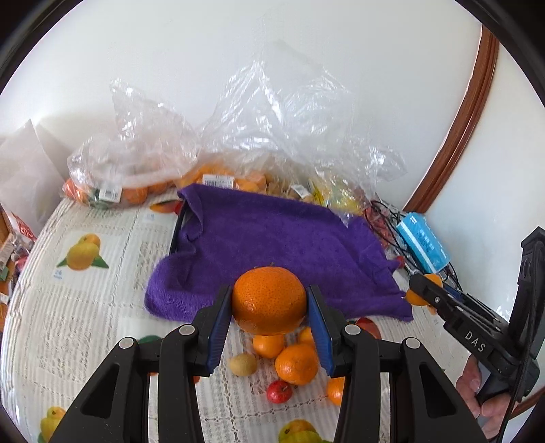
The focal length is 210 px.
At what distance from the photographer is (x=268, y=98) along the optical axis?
0.170 meters

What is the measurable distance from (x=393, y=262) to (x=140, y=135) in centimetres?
42.6

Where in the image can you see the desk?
(85, 306)

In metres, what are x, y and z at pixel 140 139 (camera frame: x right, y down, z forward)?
(-0.161, -0.121, 0.205)

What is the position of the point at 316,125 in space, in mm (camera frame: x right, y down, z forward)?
(68, -161, 266)

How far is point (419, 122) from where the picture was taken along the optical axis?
408 millimetres

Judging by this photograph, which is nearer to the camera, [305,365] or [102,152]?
[305,365]

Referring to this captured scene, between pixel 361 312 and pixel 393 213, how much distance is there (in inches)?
15.34

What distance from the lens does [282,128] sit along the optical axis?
0.181 m

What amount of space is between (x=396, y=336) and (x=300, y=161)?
28.9cm

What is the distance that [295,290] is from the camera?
0.109 meters

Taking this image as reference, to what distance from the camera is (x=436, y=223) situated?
1.788 ft

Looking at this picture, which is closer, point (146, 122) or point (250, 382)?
point (250, 382)

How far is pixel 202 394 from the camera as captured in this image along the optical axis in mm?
148

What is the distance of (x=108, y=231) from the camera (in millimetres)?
239

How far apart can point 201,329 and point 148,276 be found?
0.601 ft

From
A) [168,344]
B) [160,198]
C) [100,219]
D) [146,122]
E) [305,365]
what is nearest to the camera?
[168,344]

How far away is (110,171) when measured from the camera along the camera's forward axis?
0.745ft
